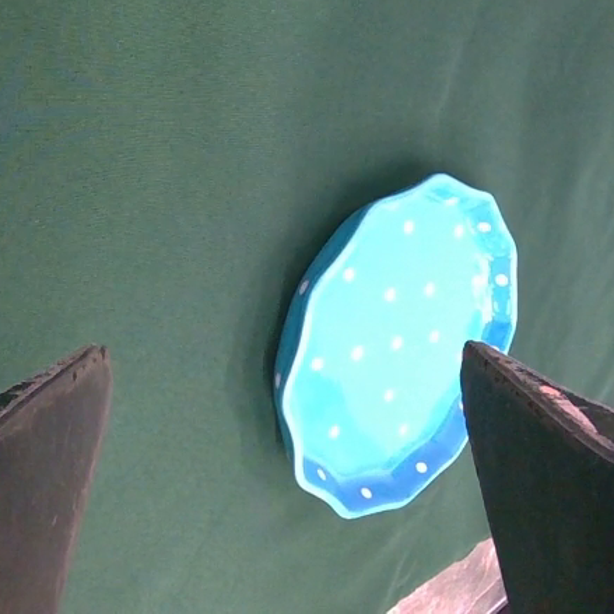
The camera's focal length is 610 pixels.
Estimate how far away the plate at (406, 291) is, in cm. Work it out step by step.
True span ≈ 18.5 cm
Opposite edges: (323, 499), (462, 183)
Span in pixels = √((462 − 323)² + (499 − 183)²) = 345 px
Distance from the camera = focal length × true span / span in pixels = 610 × 18.5 / 345 = 32.7 cm
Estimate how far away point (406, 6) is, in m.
0.293
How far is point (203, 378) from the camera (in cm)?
27.5
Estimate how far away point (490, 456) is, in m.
0.125
